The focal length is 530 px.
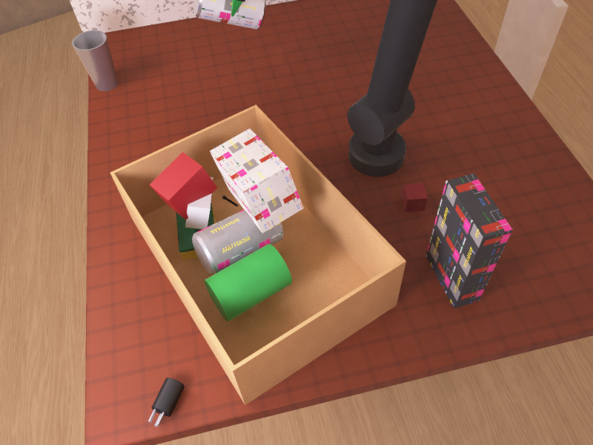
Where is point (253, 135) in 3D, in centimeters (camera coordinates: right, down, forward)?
(-6.2, -12.6, 77.3)

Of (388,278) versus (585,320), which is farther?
(585,320)

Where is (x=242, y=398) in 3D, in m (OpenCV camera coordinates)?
(-0.072, 0.232, 0.702)

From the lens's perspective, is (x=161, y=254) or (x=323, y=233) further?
(x=323, y=233)

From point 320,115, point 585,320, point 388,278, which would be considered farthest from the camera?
point 320,115

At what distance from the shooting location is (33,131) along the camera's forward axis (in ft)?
7.733

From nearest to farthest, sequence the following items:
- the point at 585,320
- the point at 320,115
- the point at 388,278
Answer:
the point at 388,278 < the point at 585,320 < the point at 320,115

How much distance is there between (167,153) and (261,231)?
0.729 ft

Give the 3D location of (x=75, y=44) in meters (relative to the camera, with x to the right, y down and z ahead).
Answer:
(-0.437, -0.353, 1.055)

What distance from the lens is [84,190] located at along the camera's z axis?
83.94 inches

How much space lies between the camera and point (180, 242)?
32.98 inches

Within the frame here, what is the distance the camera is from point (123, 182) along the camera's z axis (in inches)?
32.82

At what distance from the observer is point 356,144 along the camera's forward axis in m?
0.943

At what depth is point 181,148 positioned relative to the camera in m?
0.856

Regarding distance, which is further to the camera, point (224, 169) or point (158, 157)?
point (158, 157)

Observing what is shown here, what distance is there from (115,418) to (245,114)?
49.9cm

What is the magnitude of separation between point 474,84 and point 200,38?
0.611 m

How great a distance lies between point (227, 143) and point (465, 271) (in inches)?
14.87

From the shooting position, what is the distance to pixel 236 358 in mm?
746

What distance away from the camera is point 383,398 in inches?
62.27

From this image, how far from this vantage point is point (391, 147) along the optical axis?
919 millimetres

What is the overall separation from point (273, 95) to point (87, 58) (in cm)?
37.2

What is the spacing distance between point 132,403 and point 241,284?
21.8 cm
